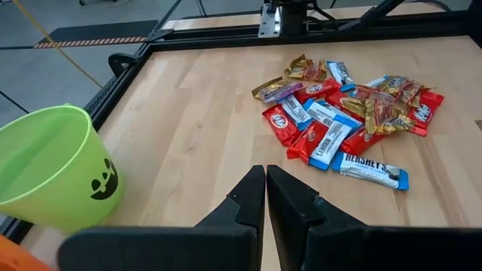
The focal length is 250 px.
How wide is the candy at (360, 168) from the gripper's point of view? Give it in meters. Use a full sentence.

A gripper closing on the candy at (360, 168) needs an opening of about 0.026 m.

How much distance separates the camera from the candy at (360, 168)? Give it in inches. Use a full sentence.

From the lens, the candy at (360, 168) is about 12.6 in away.

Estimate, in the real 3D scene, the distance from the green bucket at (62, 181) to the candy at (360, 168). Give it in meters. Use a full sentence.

The distance separating the green bucket at (62, 181) and the candy at (360, 168) is roughly 0.352 m.

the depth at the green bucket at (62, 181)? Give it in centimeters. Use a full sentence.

Seen from the camera, the green bucket at (62, 181) lies at a depth of 25.7 cm.

